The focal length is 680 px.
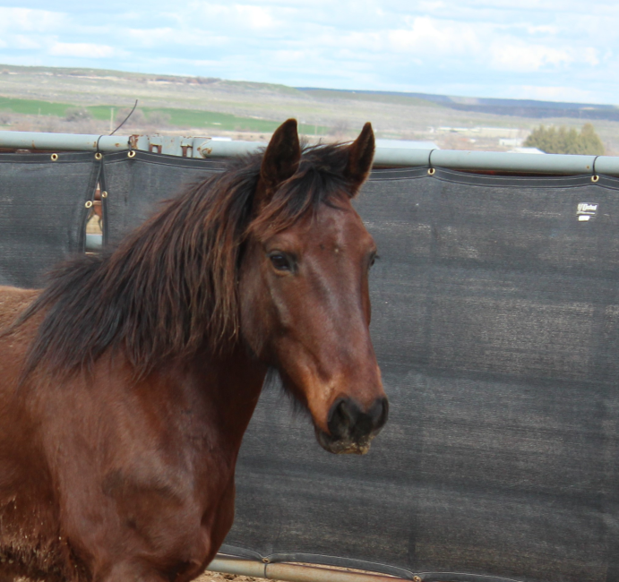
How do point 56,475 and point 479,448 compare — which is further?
point 479,448

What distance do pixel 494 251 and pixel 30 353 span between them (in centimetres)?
222

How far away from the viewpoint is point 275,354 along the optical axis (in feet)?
7.32

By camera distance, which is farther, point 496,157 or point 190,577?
point 496,157

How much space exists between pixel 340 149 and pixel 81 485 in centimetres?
143

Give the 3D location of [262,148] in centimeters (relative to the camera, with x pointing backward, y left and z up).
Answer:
(-272, 19, 57)

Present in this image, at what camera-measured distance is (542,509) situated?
11.2ft

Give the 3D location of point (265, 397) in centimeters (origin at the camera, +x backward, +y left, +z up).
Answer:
(-370, 24, -57)

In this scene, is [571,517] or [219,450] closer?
[219,450]

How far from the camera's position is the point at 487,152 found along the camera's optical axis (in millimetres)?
3574

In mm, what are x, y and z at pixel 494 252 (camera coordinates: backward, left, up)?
(-3436, -929, 192)

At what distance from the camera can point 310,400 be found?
6.79 feet

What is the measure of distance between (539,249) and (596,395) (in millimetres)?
761

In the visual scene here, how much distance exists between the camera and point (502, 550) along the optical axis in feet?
11.4

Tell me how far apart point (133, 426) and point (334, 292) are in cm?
81

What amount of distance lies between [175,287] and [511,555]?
2.31m

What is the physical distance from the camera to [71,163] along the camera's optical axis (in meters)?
3.81

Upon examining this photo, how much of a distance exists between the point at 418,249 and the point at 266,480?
1494mm

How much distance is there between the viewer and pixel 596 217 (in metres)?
3.29

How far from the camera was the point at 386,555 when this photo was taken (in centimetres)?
361

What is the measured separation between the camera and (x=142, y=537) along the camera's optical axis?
2184 mm
